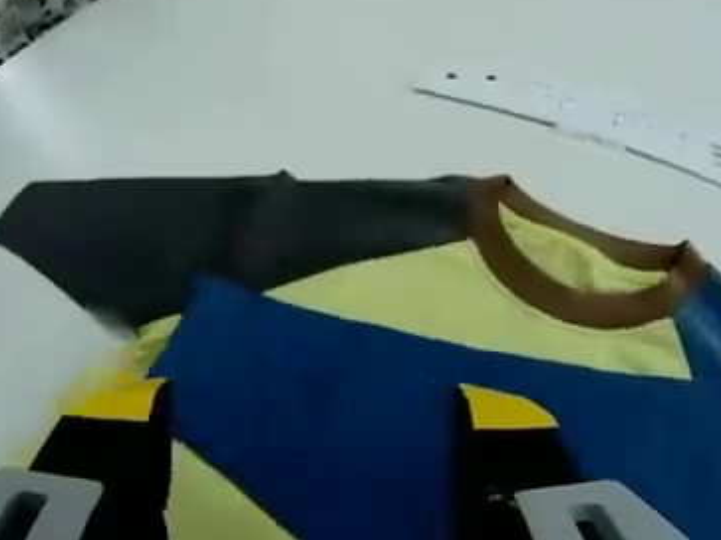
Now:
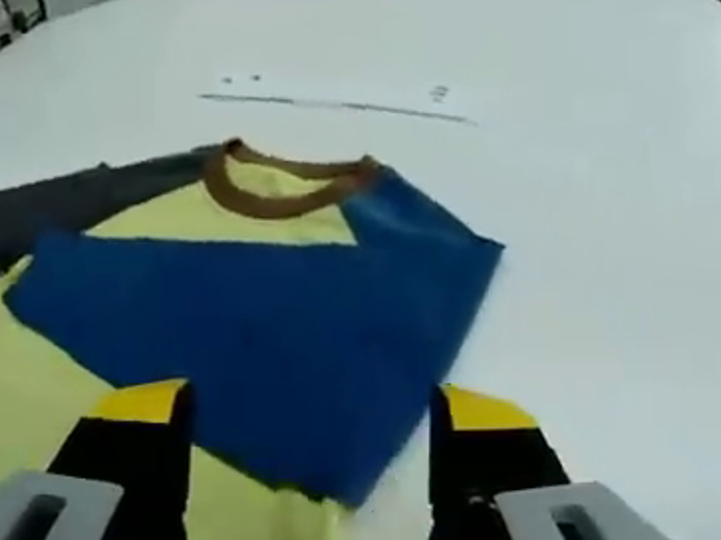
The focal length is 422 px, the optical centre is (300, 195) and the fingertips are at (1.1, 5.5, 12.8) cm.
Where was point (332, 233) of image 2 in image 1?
[665, 360]
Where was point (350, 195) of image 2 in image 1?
[682, 303]
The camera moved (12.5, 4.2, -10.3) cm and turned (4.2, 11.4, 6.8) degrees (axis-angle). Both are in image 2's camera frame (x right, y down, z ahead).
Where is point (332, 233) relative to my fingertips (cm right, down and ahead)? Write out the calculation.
Match in image 1: (665, 360)
Lens distortion: too large to triangulate
Depth by eye ≈ 25.3 cm
Right of the camera = (x - centre x) * depth / focal length = (332 - 300) * 25.3 / 422 = 1.9 cm
Down from the camera = (y - centre y) * depth / focal length = (233 - 195) * 25.3 / 422 = 2.3 cm
From the fingertips = (right, down, depth) - fingertips = (1.9, 2.3, 25.3) - (1.1, 5.5, 12.8) = (0.8, -3.2, 12.5) cm
Between the fingers? no
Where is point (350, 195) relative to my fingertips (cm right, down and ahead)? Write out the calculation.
Match in image 1: (682, 303)
Lens distortion: too large to triangulate
Depth by eye ≈ 27.1 cm
Right of the camera = (x - centre x) * depth / focal length = (350 - 300) * 27.1 / 422 = 3.2 cm
Down from the camera = (y - centre y) * depth / focal length = (195 - 195) * 27.1 / 422 = 0.0 cm
From the fingertips = (right, down, depth) - fingertips = (3.2, 0.0, 27.1) - (1.1, 5.5, 12.8) = (2.1, -5.5, 14.3) cm
Between the fingers? no
